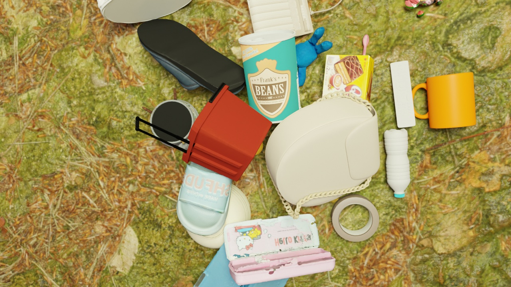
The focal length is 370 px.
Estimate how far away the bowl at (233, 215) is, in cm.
77.7
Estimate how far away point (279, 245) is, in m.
0.67
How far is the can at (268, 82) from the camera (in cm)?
66.3
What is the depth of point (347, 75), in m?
0.68
